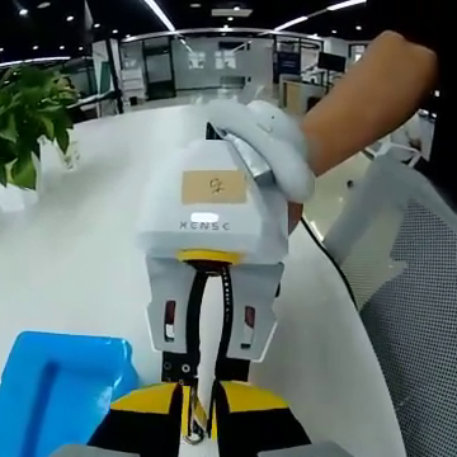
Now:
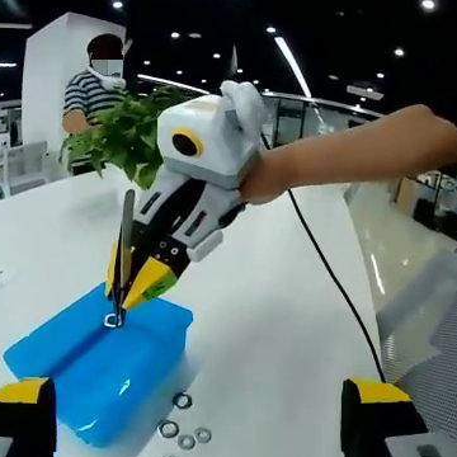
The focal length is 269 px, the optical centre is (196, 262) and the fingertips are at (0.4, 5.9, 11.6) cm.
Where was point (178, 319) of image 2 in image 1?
[108, 349]
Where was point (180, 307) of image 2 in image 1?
[107, 338]
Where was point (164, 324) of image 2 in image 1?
[98, 357]
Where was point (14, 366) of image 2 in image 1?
out of view
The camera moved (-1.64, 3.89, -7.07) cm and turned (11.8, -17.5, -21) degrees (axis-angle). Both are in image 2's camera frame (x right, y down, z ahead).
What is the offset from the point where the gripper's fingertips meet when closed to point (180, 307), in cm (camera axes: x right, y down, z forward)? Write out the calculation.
Match in image 1: (107, 338)
Lens distortion: small
Corrected for the turn = (107, 338) rotated by (-11.8, 17.5, 21) degrees = (157, 370)
Parallax in y = 370 - 307 = 63 px
Pixels from centre = 370 - 262 = 108 px
Depth = (focal length * move down - pixels from centre * move ahead) / parallax = (269 * 3.89 - 108 * (-7.07)) / 63 = (1046.41 - (-763.56)) / 63 = 1809.97 / 63 = 28.7 cm
Right of the camera = (x - centre x) * depth / focal length = (180 - 196) * 28.7 / 269 = -1.7 cm
Down from the camera = (y - centre y) * depth / focal length = (307 - 262) * 28.7 / 269 = 4.8 cm
From the fingertips = (right, down, depth) - fingertips = (-1.7, 4.8, 28.7) - (0.4, 5.9, 11.6) = (-2.1, -1.1, 17.1) cm
Between the fingers? no
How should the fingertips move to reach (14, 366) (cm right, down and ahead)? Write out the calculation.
Match in image 1: out of view, so can't triangulate
Estimated depth ≈ 19.6 cm
Right of the camera ≈ -17.2 cm
Down from the camera ≈ 9.8 cm
From the fingertips = (right, down, depth) - fingertips = (-17.2, 9.8, 19.6) - (0.4, 5.9, 11.6) = (-17.6, 3.9, 8.0) cm
Between the fingers? no
